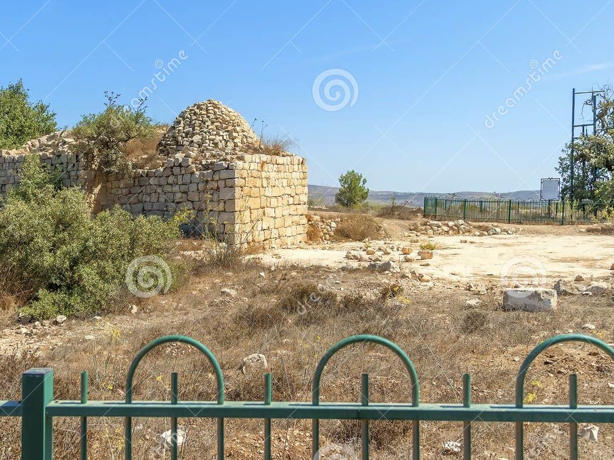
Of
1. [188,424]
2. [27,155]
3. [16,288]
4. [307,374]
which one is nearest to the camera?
[188,424]

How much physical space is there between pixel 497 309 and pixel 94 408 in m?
6.68

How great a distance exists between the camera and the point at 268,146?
18829 millimetres

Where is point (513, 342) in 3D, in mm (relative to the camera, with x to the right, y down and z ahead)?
(2080, 1141, 6137)

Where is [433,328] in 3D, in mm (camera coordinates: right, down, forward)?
(1367, 1073, 6495)

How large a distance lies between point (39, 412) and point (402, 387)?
326 centimetres

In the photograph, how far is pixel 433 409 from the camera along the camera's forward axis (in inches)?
85.4

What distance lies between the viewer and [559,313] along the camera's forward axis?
7.50 meters

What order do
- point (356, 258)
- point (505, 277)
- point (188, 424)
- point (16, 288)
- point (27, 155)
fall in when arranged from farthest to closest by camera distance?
1. point (27, 155)
2. point (356, 258)
3. point (505, 277)
4. point (16, 288)
5. point (188, 424)

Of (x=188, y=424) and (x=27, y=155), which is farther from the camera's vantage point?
(x=27, y=155)

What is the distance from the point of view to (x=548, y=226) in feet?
80.1

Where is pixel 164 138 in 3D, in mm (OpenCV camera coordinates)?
(-5009, -3224, 19322)

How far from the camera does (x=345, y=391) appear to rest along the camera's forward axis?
15.3 feet

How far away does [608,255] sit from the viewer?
1404cm

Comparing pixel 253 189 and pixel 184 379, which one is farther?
pixel 253 189

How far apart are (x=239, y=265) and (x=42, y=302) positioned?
4664 millimetres

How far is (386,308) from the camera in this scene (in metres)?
7.46

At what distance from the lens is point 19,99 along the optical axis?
2741 centimetres

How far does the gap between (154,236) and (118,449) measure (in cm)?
625

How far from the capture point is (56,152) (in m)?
18.2

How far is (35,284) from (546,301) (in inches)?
280

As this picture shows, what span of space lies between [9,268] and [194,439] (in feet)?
19.4
